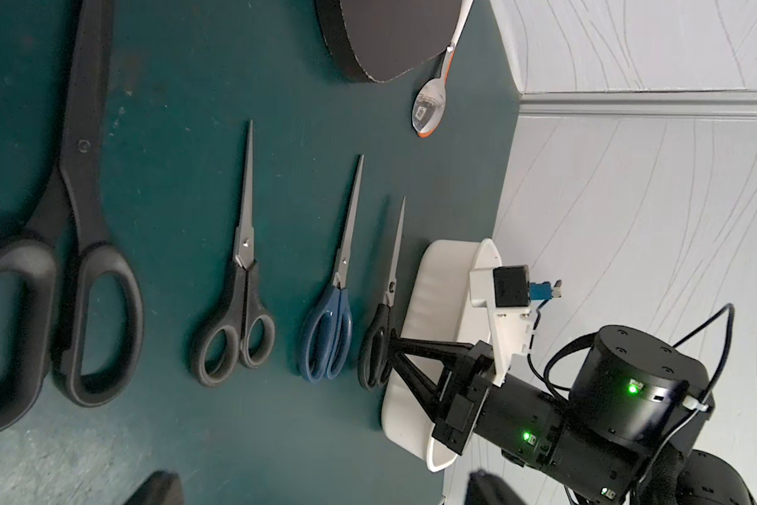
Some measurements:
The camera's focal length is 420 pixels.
When the black scissors at pixel (x=25, y=258) is dragged toward the photo's centre, which side of it trails, right or left?
A) right B) left
Answer:
B
If this scene were split into depth-ordered layers for compositing, would the layer for the black scissors at pixel (x=25, y=258) sit above the layer for the blue-handled scissors at pixel (x=326, y=338)?
A) yes B) no
Answer:
A
After an up-down flip of the picture, where would the black scissors at pixel (x=25, y=258) sit relative to the blue-handled scissors at pixel (x=326, y=338): left or right?
A) right B) left
Answer:
B
With a gradient filter shading the upper part of the frame, which of the black scissors at pixel (x=25, y=258) or the blue-handled scissors at pixel (x=326, y=338) receives heavier shading?
A) the black scissors B) the blue-handled scissors
Answer:
A
